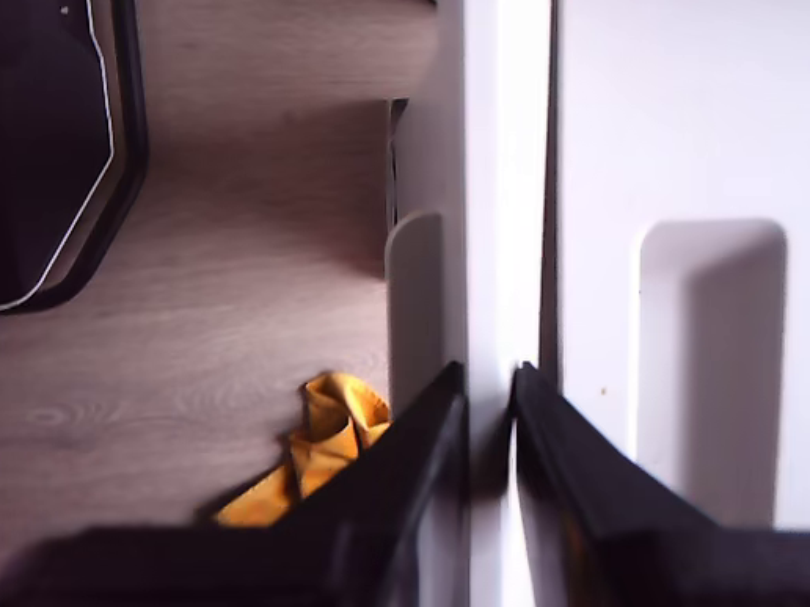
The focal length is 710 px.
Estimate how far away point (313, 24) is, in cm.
76.0
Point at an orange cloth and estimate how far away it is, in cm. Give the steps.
Position in the image: (346, 416)
Edges: (216, 518), (368, 388)
Size in the image = sqrt((368 - 216)**2 + (518 - 388)**2) = 200 px
True size ~ 21.9 cm
Distance from the camera = focal length * true size / size in the image = 710 * 21.9 / 200 = 77.7 cm
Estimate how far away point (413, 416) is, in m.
0.105
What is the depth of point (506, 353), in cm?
12.0
